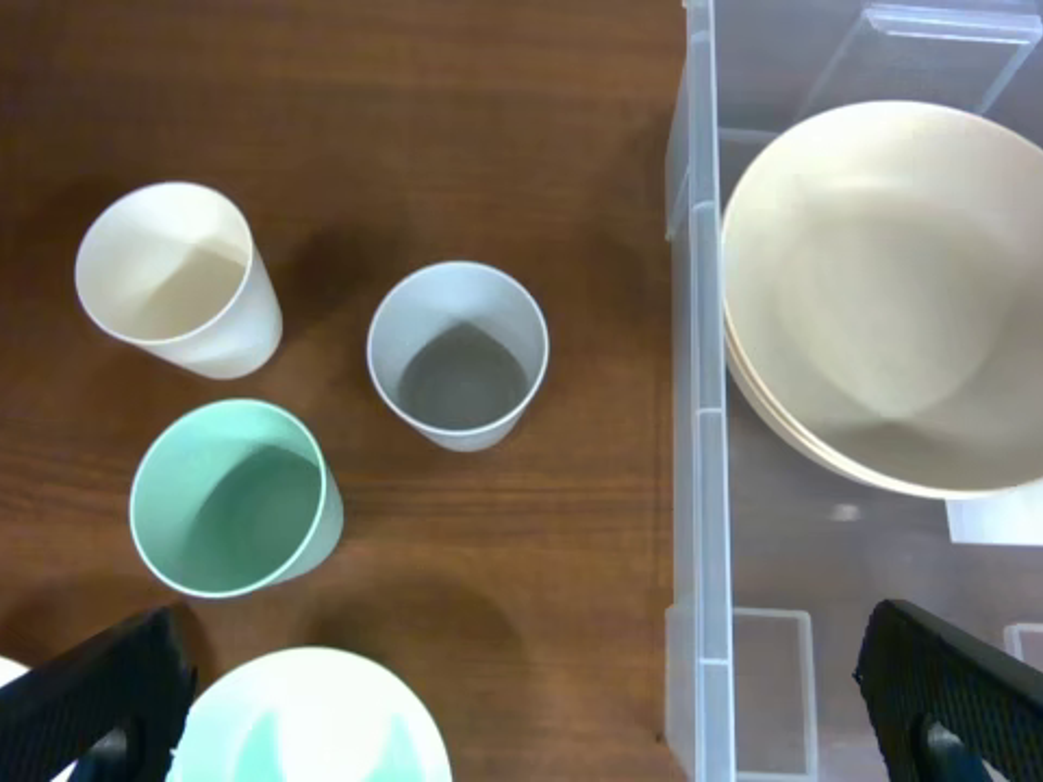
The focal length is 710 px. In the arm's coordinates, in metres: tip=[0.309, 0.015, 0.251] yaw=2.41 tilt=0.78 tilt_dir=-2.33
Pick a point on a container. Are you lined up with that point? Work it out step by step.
Container: pixel (813, 544)
Going straight down, the gripper lands at: (514, 634)
Error right in the image ≈ 0.153 m
Error up in the image ≈ 0.045 m
Image right, in the arm's axes = (cos(yaw), sin(yaw)) = (cos(2.41), sin(2.41)) = (-0.744, 0.668)
Image up, in the arm's axes = (-sin(yaw), cos(yaw)) = (-0.668, -0.744)
Move = error right * image right + error up * image up = 0.153 * (-0.744, 0.668) + 0.045 * (-0.668, -0.744) = (-0.144, 0.069) m
New position = tip + move = (0.309, 0.015) + (-0.144, 0.069) = (0.165, 0.084) m
Length of the move = sqrt((-0.144)^2 + 0.069^2) = 0.160 m
Lined up (within 0.02 m)? 0.160 >= 0.02, so no
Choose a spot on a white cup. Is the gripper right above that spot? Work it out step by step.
White cup: pixel (459, 333)
Going straight down, the gripper lands at: (514, 634)
Error right in the image ≈ -0.030 m
Error up in the image ≈ 0.148 m
Image right, in the arm's axes = (cos(yaw), sin(yaw)) = (cos(2.41), sin(2.41)) = (-0.744, 0.668)
Image up, in the arm's axes = (-sin(yaw), cos(yaw)) = (-0.668, -0.744)
Move = error right * image right + error up * image up = -0.030 * (-0.744, 0.668) + 0.148 * (-0.668, -0.744) = (-0.077, -0.130) m
New position = tip + move = (0.309, 0.015) + (-0.077, -0.130) = (0.232, -0.115) m
Length of the move = sqrt((-0.077)^2 + (-0.130)^2) = 0.151 m
Lined up (within 0.02 m)? 0.151 >= 0.02, so no
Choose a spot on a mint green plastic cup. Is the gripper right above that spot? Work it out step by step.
Mint green plastic cup: pixel (233, 498)
Going straight down, the gripper lands at: (514, 634)
Error right in the image ≈ -0.140 m
Error up in the image ≈ 0.063 m
Image right, in the arm's axes = (cos(yaw), sin(yaw)) = (cos(2.41), sin(2.41)) = (-0.744, 0.668)
Image up, in the arm's axes = (-sin(yaw), cos(yaw)) = (-0.668, -0.744)
Move = error right * image right + error up * image up = -0.140 * (-0.744, 0.668) + 0.063 * (-0.668, -0.744) = (0.062, -0.140) m
New position = tip + move = (0.309, 0.015) + (0.062, -0.140) = (0.371, -0.125) m
Length of the move = sqrt(0.062^2 + (-0.140)^2) = 0.153 m
Lined up (within 0.02 m)? 0.153 >= 0.02, so no
